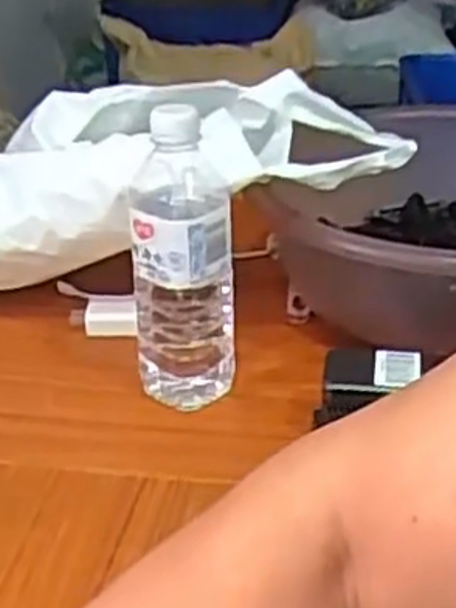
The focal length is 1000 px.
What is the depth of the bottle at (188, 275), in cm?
69.4
